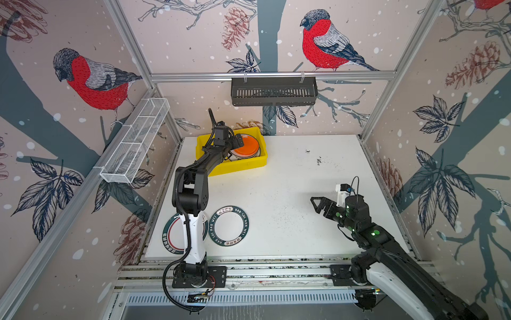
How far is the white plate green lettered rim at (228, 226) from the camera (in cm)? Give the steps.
True span ≈ 17.4 cm
Endpoints: (214, 240), (243, 211)
Span in pixels = √((243 − 214)² + (240 − 211)²) = 41 px
Focal length ≈ 190 px
Depth = focal length × true span / span in pixels = 190 × 17.4 / 41 = 80.6 cm
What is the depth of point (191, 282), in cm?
68.1
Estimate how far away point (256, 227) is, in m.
0.868
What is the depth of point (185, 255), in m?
0.623
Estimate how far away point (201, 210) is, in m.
0.584
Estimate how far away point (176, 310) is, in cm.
67.8
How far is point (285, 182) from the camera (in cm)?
104.2
